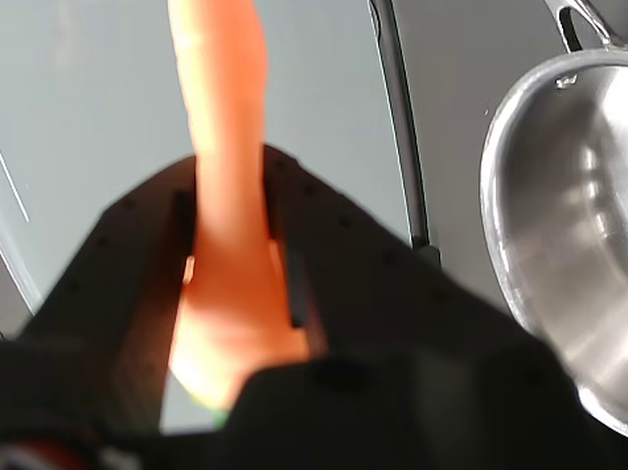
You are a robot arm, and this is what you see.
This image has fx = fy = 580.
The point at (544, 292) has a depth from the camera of 13.1 inches.
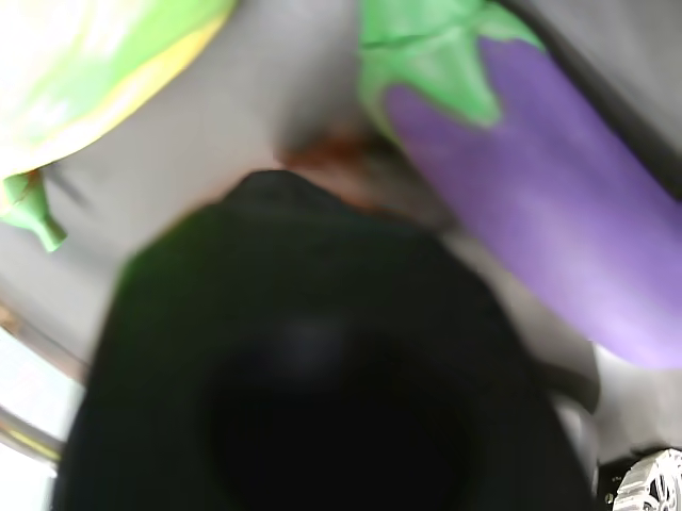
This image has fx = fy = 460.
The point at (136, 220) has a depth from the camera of 6.7 inches.
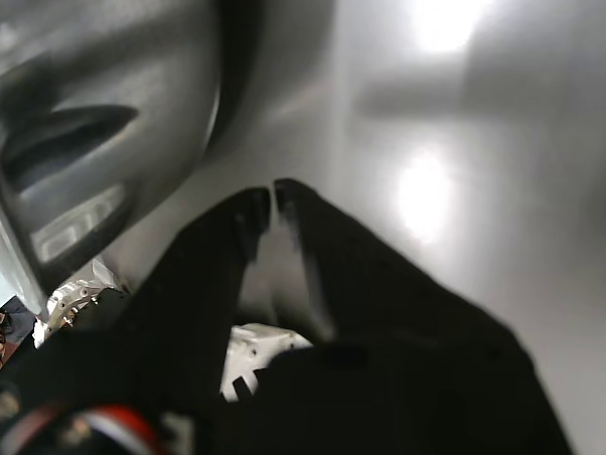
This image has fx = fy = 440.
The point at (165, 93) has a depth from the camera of 4.7 inches.
